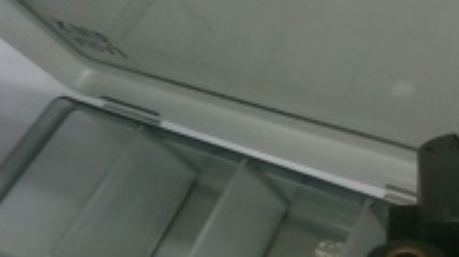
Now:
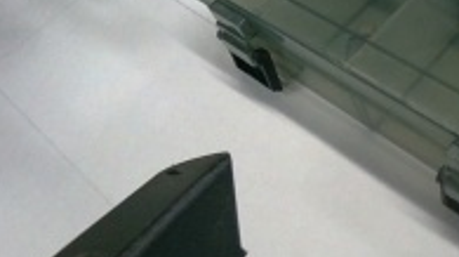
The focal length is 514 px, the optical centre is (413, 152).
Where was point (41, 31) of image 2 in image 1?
out of view
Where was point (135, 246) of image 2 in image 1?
on the gripper
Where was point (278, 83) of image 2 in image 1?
out of view
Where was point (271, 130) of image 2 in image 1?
out of view
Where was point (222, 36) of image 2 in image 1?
out of view
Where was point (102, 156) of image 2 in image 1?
out of view
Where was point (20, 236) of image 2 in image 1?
out of view
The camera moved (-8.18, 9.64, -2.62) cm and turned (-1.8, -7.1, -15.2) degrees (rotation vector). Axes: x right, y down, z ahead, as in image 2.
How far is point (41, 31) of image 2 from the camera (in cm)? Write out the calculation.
Same point in image 1: out of view, so can't triangulate
Depth by eye ≈ 27.6 cm
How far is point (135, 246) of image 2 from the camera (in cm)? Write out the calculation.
Same point in image 1: it moves with the camera, so can't triangulate
Depth by eye ≈ 6.6 cm
